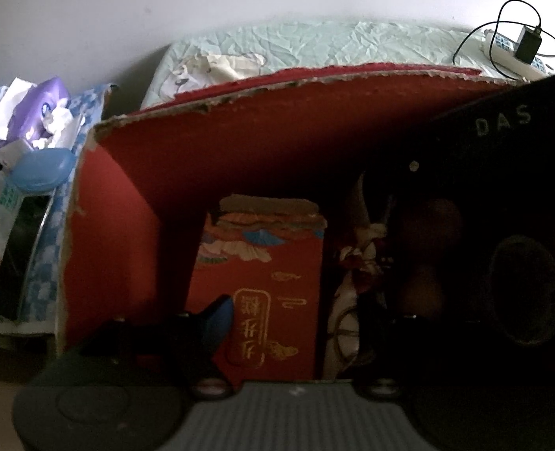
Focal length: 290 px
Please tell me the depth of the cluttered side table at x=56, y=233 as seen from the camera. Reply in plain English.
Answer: Its depth is about 10.7 in.
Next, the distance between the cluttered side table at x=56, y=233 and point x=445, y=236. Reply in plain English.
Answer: That's roughly 15.2 in.
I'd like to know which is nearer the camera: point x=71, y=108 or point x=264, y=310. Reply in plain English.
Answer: Pretty sure it's point x=264, y=310.
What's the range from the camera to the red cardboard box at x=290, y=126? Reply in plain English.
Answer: Around 6.1 in.
